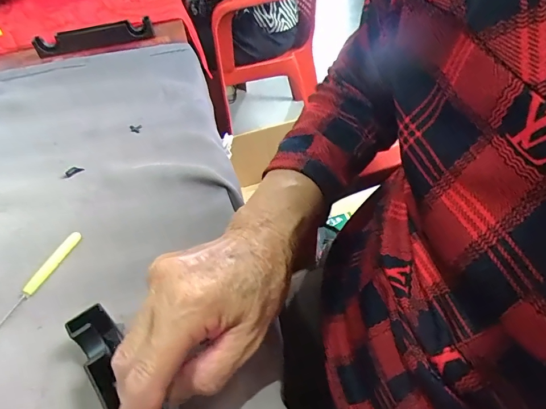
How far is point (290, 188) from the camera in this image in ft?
0.89

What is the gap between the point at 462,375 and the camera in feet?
0.65

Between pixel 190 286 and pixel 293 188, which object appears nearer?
pixel 190 286

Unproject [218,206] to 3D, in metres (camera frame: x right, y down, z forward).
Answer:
(-0.051, 0.002, 0.353)

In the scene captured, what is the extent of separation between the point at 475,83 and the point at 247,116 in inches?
57.51

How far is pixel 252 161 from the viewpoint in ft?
3.68

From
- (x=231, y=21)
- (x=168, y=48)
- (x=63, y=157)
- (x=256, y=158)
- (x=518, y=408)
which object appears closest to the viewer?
(x=518, y=408)

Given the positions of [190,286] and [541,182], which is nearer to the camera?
[541,182]

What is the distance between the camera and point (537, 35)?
147mm

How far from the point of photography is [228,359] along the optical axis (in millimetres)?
208

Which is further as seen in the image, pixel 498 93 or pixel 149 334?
pixel 149 334

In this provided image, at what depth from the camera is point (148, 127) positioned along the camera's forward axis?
46.1 centimetres

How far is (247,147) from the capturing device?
1075mm

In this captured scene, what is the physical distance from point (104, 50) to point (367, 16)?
519mm

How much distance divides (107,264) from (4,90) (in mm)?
424

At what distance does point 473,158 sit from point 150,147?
339mm

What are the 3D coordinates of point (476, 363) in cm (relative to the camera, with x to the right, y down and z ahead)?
(10.7, 8.3, 19.8)

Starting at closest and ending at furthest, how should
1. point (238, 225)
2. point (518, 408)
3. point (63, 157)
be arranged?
point (518, 408)
point (238, 225)
point (63, 157)

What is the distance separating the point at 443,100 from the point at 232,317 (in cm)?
16.2

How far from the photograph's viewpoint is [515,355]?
189 millimetres

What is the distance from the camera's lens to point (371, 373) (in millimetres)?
312

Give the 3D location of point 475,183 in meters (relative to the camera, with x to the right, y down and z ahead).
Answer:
(0.097, -0.010, 0.181)

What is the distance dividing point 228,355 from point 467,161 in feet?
0.53
